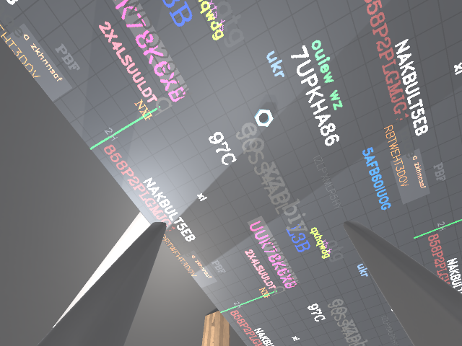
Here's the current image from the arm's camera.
Q: how much to nudge the hand left or right for the nut
[cm] Answer in a sentence.
A: The lateral offset of the nut from the gripper fingertips is 3.1 cm to the right.
Q: Operator check: the surface at (417,207) left or right of TCP? Answer in a sentence.
A: The lateral correction needed for the surface at (417,207) is to the right.
Q: Operator question: how far should I jog the arm left/right and up/down to center on the surface at (190,33)? [cm] Answer in a sentence.
A: The alignment correction needed for the surface at (190,33) in the gripper frame is 5.9 cm to the left and 12.2 cm up.
Q: How far am I from the surface at (247,0), measured at the fingertips? [cm] Answer in a sentence.
A: Right now, the surface at (247,0) is 24.3 cm from the gripper tips.
Q: What is the forward (approach-axis) distance from the jaw tips to the nut? [cm] Answer in a sentence.
A: Along the tool axis, the nut sits beyond the tool tip by 18.1 cm.
Q: how far forward must the claw go to be level with the surface at (417,207)
[cm] Answer in a sentence.
A: The fingertips would come level with the surface at (417,207) after a forward move of 18.9 cm.
